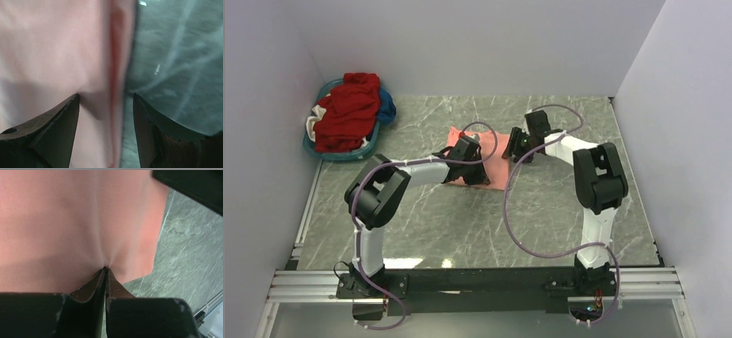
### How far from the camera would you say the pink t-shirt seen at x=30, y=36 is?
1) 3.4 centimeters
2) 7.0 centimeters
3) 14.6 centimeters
3

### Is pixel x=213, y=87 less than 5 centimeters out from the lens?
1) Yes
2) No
2

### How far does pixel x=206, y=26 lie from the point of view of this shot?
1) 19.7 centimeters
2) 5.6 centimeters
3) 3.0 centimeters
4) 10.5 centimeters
4

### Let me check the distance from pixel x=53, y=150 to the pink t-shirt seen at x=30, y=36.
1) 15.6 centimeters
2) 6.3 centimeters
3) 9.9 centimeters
3

